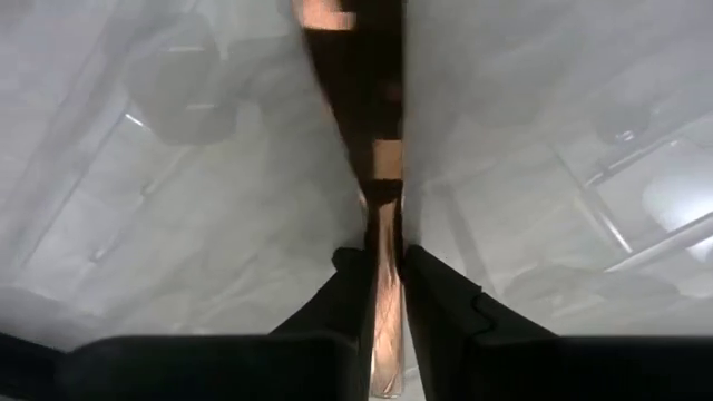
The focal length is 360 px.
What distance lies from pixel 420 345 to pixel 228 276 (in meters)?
0.06

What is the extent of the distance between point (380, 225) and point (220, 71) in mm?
58

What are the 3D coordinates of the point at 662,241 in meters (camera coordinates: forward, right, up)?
(0.118, 0.100, -0.012)

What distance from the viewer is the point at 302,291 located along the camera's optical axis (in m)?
0.12

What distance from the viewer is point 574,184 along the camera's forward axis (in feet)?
0.33

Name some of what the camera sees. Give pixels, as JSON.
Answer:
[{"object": "copper utensil", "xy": [383, 323]}]

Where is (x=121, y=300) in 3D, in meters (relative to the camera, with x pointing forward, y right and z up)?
(0.118, -0.079, -0.032)

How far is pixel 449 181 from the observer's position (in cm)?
9.8

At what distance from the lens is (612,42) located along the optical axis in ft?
0.26

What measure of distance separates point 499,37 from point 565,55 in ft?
0.05

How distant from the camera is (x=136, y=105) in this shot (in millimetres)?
79

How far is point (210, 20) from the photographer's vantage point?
2.76 inches

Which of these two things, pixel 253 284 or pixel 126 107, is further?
pixel 253 284

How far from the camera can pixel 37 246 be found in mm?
102

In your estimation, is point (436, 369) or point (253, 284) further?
point (253, 284)

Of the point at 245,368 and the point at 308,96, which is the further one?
the point at 308,96

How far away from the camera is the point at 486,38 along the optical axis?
0.249 feet

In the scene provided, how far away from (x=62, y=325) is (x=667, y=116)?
0.20 m
